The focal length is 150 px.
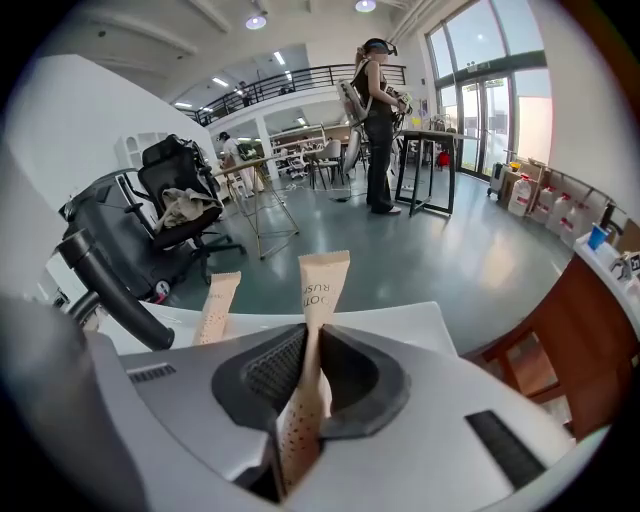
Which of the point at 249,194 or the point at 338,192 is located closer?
the point at 338,192

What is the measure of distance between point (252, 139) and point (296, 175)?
2.832 metres

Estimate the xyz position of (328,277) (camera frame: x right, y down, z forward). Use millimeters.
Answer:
(9, 21, 125)

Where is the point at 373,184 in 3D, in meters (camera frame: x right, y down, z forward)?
(0.528, -0.652, 1.327)

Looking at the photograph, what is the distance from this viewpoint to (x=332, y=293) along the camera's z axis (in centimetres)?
11.9

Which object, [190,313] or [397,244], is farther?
[397,244]

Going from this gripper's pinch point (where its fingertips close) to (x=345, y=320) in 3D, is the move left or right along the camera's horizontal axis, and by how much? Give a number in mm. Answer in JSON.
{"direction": "right", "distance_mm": 33}

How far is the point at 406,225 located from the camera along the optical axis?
1187mm

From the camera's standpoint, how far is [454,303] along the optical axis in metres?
0.577

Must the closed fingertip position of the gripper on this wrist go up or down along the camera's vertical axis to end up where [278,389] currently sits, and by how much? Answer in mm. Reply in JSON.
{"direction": "down", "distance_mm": 29}

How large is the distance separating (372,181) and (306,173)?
3606mm

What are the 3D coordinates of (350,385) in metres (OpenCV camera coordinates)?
(0.019, 0.078, 0.071)

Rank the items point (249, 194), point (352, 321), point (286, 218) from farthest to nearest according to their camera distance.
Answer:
point (249, 194)
point (286, 218)
point (352, 321)

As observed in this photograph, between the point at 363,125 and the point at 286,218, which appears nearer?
the point at 363,125

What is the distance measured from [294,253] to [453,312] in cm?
103.8

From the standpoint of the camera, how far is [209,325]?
138mm

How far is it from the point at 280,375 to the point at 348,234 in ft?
3.895

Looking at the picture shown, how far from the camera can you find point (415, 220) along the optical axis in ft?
4.045

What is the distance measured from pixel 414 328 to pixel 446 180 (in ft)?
11.378

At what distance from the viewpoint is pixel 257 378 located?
0.206ft

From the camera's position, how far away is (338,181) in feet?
9.332

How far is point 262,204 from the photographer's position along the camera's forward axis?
2.405 m

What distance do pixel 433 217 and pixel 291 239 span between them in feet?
4.474

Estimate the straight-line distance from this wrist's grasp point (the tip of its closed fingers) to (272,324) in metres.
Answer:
0.065

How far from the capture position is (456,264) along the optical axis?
754mm

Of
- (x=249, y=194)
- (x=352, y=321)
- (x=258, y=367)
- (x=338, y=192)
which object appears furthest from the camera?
(x=249, y=194)

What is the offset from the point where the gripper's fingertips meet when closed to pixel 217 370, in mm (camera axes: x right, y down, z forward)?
(-42, 5, -52)
